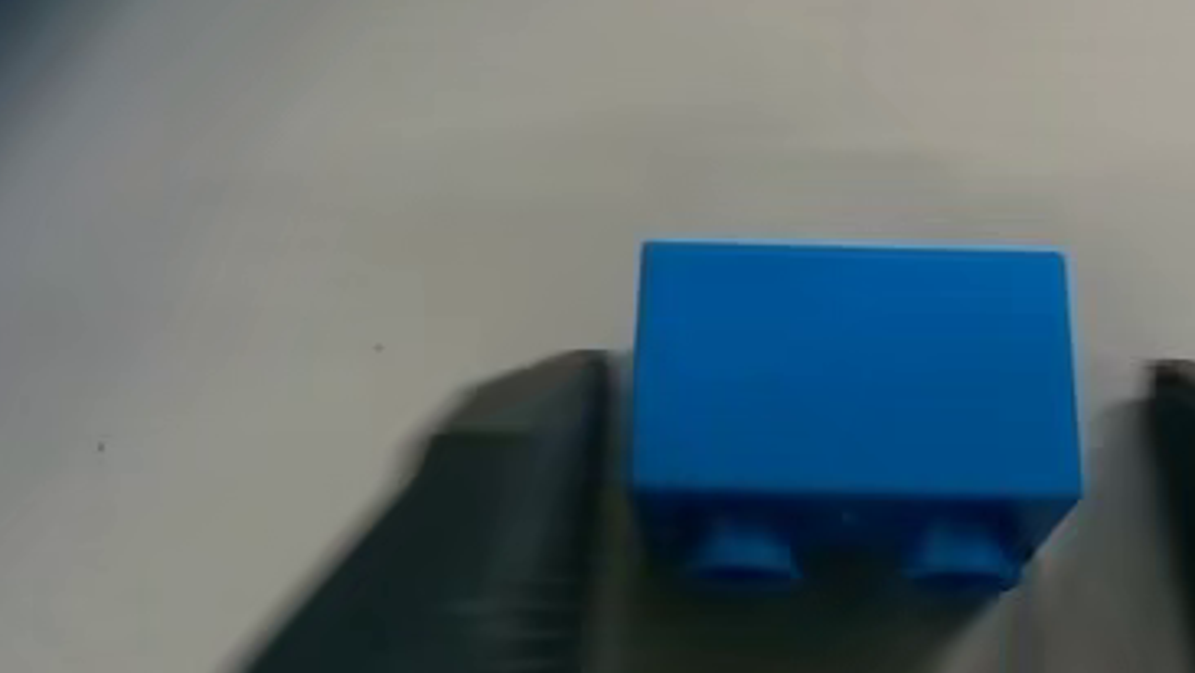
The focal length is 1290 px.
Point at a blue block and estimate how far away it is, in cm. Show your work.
Pixel: (837, 400)
Edge pixels: (635, 414), (1076, 421)
Apparent size = sqrt((1076 - 635)**2 + (421 - 414)**2) = 441 px
Physical size ~ 2.9 cm
Distance = focal length * physical size / apparent size = 1290 * 2.9 / 441 = 8.5 cm
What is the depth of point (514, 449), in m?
0.080
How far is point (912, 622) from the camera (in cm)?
9.9
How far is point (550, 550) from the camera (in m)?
0.079
